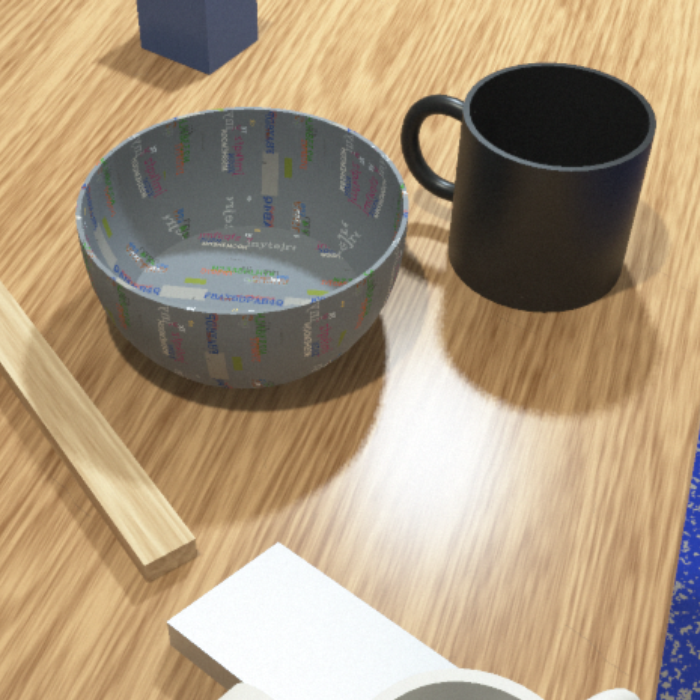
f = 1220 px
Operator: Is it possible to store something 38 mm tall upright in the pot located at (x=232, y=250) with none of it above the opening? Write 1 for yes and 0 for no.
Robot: 1
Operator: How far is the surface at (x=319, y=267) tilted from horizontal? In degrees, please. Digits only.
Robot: 0
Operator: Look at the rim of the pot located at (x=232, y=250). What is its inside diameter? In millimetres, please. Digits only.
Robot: 151
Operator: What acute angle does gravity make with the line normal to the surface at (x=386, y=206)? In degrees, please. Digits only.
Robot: 83
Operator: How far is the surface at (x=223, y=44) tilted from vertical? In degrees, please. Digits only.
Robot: 0
